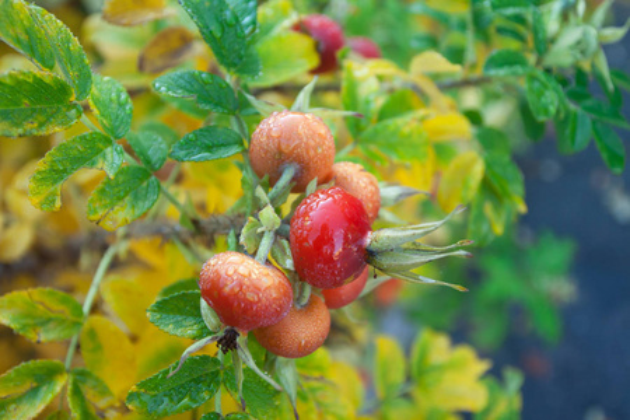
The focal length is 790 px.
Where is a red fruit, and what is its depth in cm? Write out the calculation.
Location: (329, 238)
Edge pixels: (325, 287), (333, 186)
Size in the image = sqrt((333 - 325)^2 + (287 - 186)^2) = 101 px
Actual size ≈ 2.3 cm
Depth = focal length * actual size / size in the image = 790 * 2.3 / 101 = 18.0 cm
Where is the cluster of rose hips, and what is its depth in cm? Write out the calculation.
Location: (311, 242)
Edge pixels: (272, 352), (333, 139)
Size in the image = sqrt((333 - 272)^2 + (352 - 139)^2) = 222 px
Actual size ≈ 5.2 cm
Depth = focal length * actual size / size in the image = 790 * 5.2 / 222 = 18.5 cm
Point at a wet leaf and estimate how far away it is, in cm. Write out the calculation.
Location: (72, 164)
Edge pixels: (28, 195), (112, 140)
Size in the image = sqrt((112 - 28)^2 + (195 - 140)^2) = 100 px
Actual size ≈ 2.5 cm
Depth = focal length * actual size / size in the image = 790 * 2.5 / 100 = 19.8 cm
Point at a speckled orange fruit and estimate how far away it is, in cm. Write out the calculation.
Location: (245, 290)
Edge pixels: (202, 272), (287, 310)
Size in the image = sqrt((287 - 202)^2 + (310 - 272)^2) = 93 px
Actual size ≈ 2.1 cm
Depth = focal length * actual size / size in the image = 790 * 2.1 / 93 = 17.8 cm
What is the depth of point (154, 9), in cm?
27.0
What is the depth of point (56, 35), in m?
0.191
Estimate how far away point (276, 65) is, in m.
0.258
